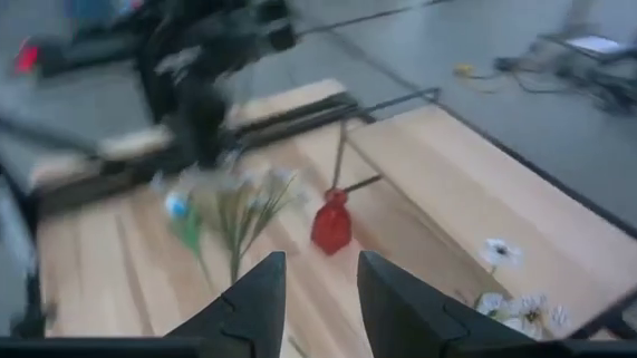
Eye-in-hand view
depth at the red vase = 58.0 centimeters
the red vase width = 5.9 centimeters
